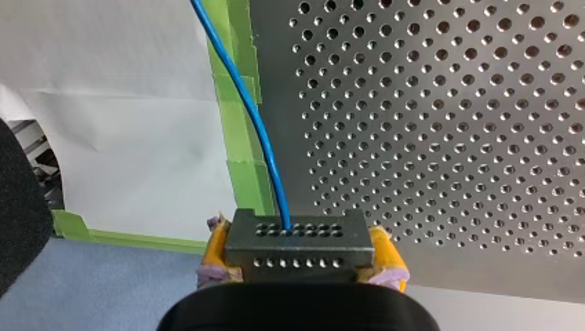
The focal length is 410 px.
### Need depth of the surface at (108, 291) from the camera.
Approximately 65.6 cm.

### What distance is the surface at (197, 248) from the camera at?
53.5 cm, roughly.

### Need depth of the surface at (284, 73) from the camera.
Close to 35.1 cm.

